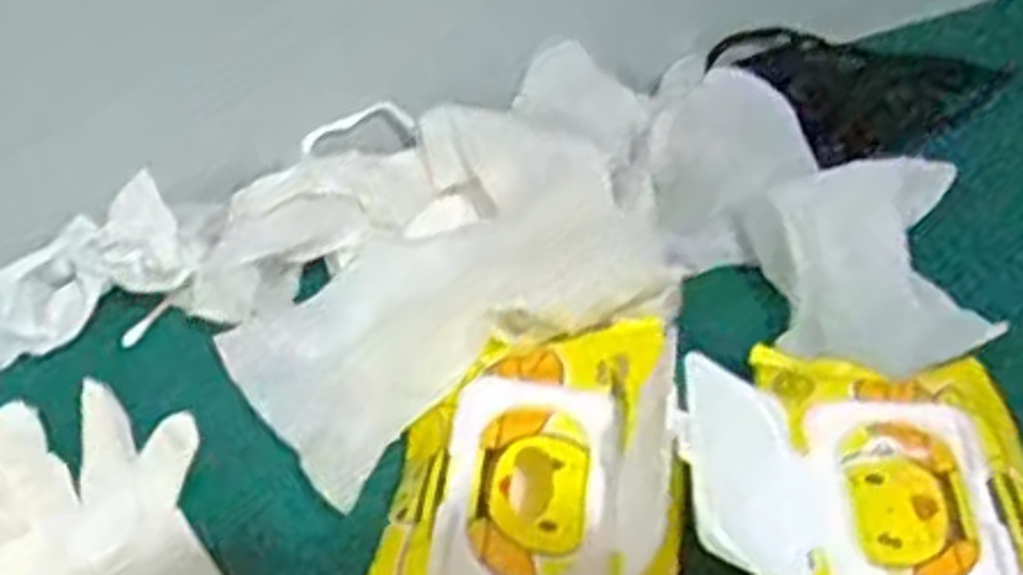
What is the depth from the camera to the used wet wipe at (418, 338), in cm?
55.2
